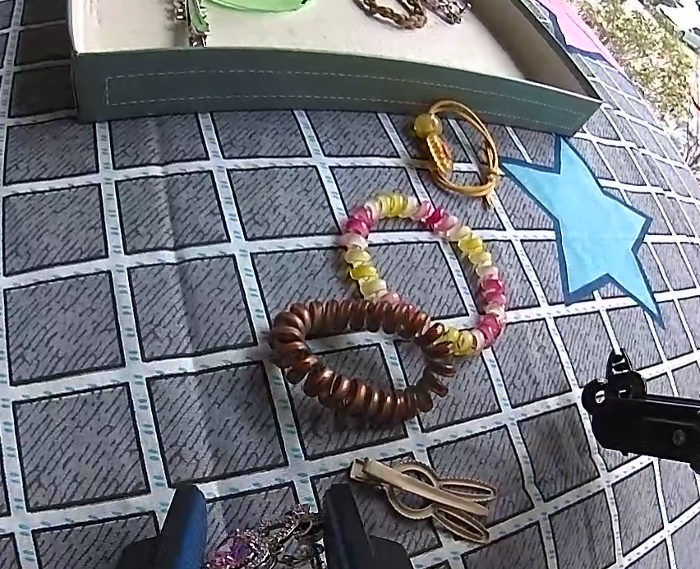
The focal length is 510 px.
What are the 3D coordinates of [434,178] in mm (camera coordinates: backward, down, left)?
(-227, -49, -39)

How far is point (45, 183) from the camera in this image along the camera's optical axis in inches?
6.33

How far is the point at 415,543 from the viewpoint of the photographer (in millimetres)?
146

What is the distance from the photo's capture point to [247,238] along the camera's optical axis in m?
0.178

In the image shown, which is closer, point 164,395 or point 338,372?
point 164,395

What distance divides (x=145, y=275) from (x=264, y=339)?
45mm

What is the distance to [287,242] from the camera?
0.600ft

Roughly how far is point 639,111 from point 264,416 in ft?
1.444

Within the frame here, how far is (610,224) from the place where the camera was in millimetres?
274

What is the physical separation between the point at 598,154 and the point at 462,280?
187 mm

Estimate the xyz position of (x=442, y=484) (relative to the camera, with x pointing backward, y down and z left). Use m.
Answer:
(-0.159, 0.065, -0.033)

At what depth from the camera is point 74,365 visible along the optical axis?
13.5cm

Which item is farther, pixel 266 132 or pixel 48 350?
pixel 266 132

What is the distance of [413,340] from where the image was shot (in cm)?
16.5

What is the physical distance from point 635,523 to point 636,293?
0.412ft

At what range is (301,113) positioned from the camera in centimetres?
22.0

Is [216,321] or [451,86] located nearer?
[216,321]

